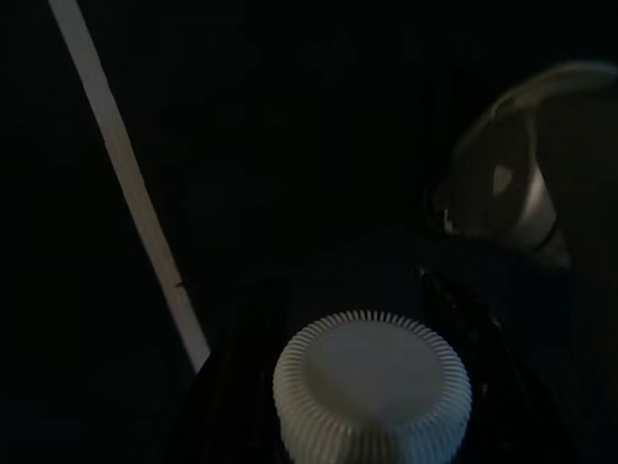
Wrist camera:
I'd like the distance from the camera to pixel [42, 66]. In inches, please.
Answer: Maybe 23.0 inches.
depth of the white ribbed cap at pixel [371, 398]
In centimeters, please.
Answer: It's roughly 6.6 centimeters from the lens.
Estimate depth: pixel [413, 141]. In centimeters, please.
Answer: I'd say 58.9 centimeters.
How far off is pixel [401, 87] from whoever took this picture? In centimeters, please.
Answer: Depth: 57.3 centimeters.
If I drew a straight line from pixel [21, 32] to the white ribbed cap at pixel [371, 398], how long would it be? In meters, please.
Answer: It's about 0.653 meters.
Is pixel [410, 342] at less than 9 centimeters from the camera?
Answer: yep
